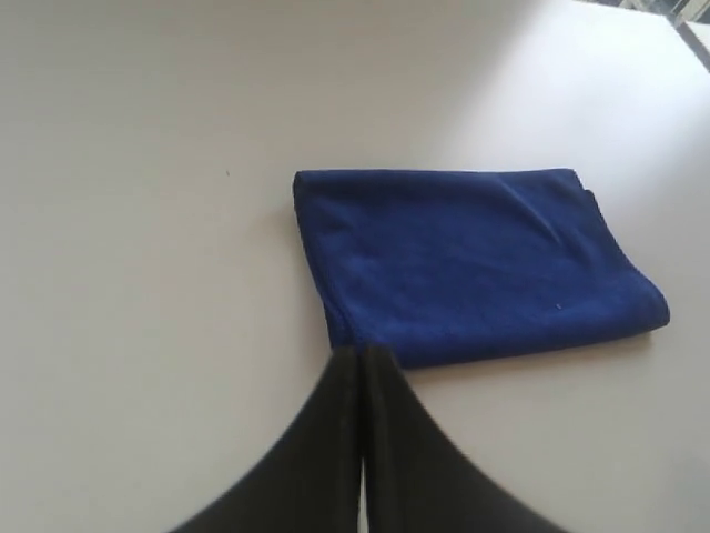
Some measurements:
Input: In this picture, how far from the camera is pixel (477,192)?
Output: 49.0 cm
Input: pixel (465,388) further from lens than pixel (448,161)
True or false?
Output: false
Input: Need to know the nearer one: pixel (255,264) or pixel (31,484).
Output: pixel (31,484)
